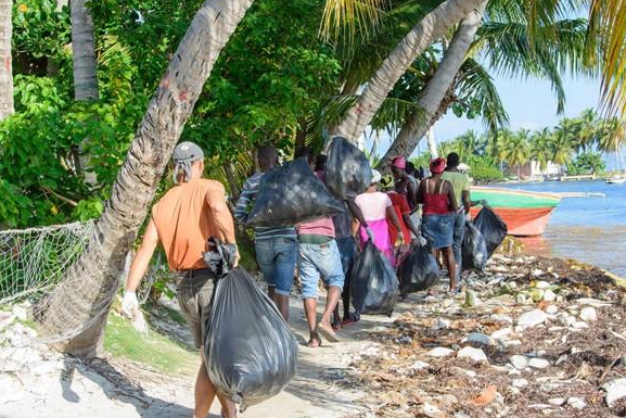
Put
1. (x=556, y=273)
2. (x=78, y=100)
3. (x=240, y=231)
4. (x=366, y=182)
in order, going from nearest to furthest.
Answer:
(x=78, y=100) → (x=366, y=182) → (x=240, y=231) → (x=556, y=273)

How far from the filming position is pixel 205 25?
16.1ft

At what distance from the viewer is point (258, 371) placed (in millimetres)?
4118

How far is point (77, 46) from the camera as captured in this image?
695 cm

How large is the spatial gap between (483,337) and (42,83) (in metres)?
4.40

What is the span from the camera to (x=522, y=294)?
985 centimetres

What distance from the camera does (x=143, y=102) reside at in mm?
6778

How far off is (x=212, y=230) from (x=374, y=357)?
2779mm

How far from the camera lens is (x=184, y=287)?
4.48 meters

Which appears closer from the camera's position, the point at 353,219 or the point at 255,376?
the point at 255,376

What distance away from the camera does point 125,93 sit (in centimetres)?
703

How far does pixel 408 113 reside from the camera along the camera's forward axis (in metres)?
12.3

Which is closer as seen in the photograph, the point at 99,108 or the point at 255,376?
the point at 255,376

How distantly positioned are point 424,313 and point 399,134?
3.80 meters

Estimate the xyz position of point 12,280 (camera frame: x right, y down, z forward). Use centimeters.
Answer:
(-224, 53, 610)

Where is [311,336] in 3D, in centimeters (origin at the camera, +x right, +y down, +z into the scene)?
(-1, 110, 708)

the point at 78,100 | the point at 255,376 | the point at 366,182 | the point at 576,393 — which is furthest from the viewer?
the point at 366,182

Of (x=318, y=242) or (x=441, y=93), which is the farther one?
(x=441, y=93)

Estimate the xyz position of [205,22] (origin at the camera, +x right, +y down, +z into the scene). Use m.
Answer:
(-0.64, -1.12, 4.91)

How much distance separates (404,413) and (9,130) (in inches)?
136

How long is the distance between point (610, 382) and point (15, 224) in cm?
438

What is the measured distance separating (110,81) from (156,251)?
155 cm

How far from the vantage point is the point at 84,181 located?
264 inches
